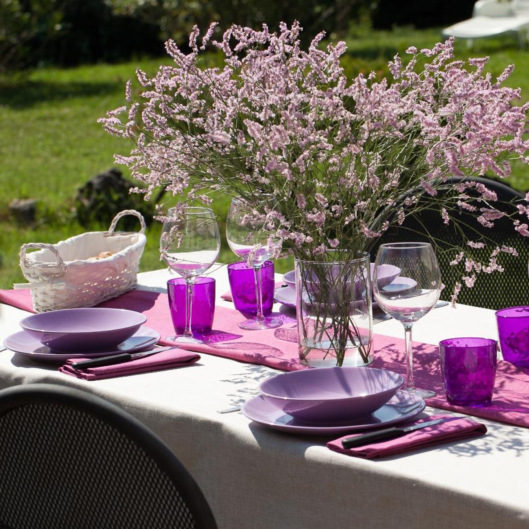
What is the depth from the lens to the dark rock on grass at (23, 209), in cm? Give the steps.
Edge pixels: (8, 209), (37, 209)
Real span across the view ≈ 23.1 cm
Span in pixels = 37 - 8 = 29 px
Focal length ≈ 950 px
Distance = focal length · real span / span in pixels = 950 · 23.1 / 29 = 756.7 cm
